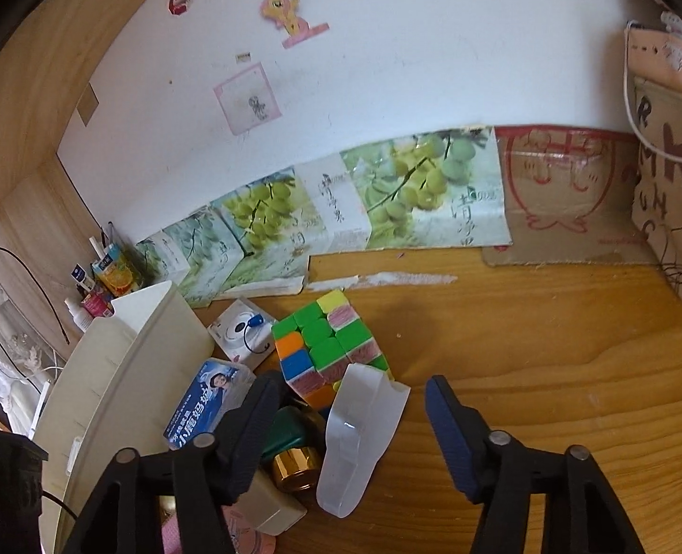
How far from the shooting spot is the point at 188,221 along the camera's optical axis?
16.58 inches

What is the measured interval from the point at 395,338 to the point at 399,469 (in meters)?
0.099

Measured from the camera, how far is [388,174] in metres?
0.289

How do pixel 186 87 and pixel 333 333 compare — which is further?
pixel 186 87

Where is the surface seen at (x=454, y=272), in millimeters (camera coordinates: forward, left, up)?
(242, -99, 5)

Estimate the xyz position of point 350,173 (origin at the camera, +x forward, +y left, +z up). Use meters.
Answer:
(0.301, -0.009, 0.111)

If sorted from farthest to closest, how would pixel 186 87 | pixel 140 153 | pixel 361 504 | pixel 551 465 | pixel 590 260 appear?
pixel 140 153 > pixel 186 87 > pixel 590 260 > pixel 361 504 > pixel 551 465

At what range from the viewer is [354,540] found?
4.34 inches

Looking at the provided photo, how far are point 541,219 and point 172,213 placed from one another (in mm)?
520

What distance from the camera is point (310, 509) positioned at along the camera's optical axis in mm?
133

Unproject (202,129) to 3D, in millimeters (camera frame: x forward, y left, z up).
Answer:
(305, 176, 191)

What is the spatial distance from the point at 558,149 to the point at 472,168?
0.310 feet

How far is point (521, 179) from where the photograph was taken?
239mm

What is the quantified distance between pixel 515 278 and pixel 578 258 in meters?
0.068

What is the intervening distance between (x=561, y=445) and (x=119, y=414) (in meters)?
0.307

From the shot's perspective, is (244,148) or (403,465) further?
(244,148)

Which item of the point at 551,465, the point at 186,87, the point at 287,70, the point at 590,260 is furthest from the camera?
the point at 186,87

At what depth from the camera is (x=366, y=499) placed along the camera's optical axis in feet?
0.422

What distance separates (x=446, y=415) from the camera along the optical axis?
0.083 metres

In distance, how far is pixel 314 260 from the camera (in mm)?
342

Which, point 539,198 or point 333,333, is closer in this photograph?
point 333,333

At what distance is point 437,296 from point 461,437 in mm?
167

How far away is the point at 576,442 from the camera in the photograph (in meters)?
0.101
